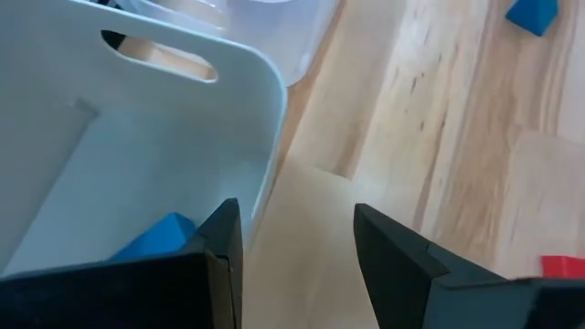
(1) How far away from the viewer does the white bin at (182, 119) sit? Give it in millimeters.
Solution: Maybe 183 millimeters.
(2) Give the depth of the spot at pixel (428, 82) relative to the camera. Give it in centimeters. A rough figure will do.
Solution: Approximately 20 centimeters.
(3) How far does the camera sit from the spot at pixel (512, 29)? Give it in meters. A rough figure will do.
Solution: Its depth is about 0.22 meters.
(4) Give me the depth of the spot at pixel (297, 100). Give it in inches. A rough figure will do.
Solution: 8 inches, roughly.
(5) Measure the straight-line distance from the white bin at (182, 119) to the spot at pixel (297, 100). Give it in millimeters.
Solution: I'd say 75 millimeters.
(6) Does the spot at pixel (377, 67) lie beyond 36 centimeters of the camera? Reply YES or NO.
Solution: NO
